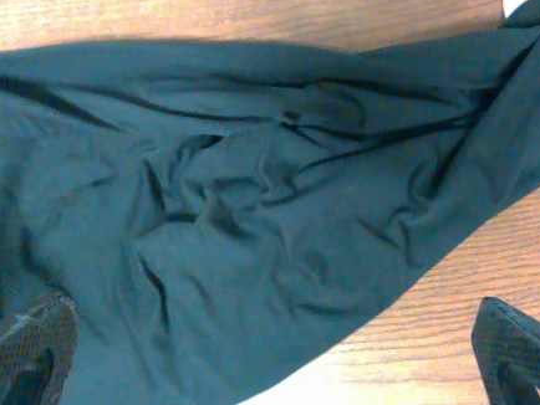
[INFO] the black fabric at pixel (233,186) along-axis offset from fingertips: 22 cm
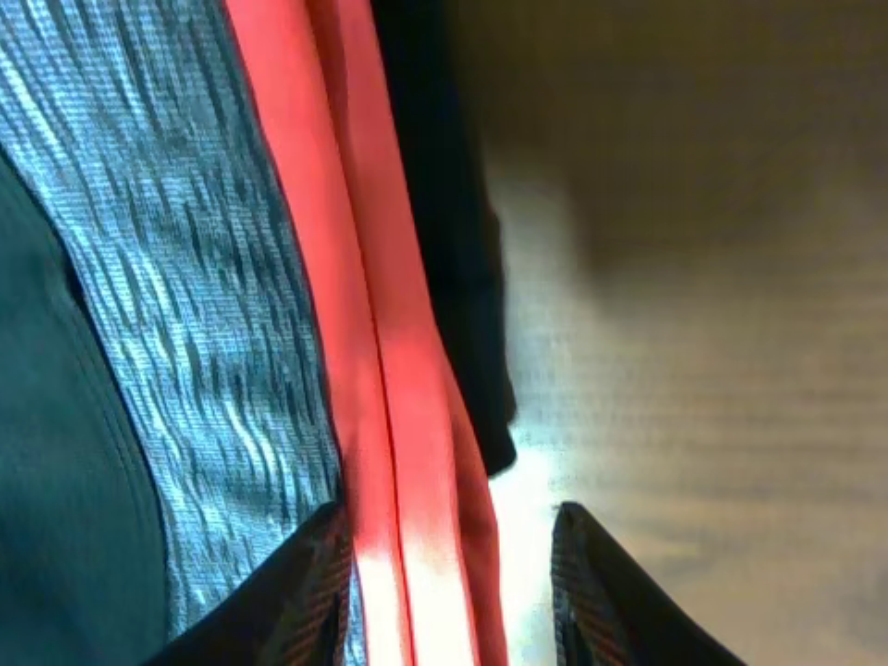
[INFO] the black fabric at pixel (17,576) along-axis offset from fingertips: 4 cm
